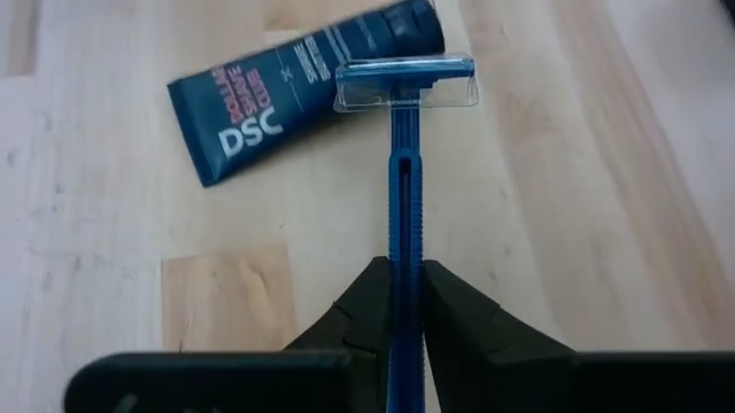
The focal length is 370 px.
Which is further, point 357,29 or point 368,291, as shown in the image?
point 357,29

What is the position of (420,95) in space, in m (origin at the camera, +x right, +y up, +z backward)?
(0.016, 0.036, -0.117)

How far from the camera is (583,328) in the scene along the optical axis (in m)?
0.135

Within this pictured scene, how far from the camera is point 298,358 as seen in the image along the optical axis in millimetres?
35

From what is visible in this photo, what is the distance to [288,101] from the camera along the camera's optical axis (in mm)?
133

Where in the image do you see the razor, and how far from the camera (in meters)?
[404, 218], 0.106 meters

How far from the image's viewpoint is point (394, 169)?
109mm

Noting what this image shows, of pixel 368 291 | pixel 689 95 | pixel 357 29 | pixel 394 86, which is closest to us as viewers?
pixel 368 291

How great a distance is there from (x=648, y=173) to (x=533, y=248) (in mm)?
65

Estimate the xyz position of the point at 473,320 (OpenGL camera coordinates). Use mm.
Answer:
(19, -21, -69)

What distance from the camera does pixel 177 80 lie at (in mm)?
138

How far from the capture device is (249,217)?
134 millimetres

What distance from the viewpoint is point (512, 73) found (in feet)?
0.537

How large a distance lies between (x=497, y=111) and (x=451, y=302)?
107mm

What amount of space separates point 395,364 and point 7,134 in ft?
0.521

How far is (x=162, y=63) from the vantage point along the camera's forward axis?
0.487 feet

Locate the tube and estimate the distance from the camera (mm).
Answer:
(301, 94), 132 mm

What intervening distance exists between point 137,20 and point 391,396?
17.3 cm

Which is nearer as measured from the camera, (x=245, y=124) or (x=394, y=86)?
(x=394, y=86)
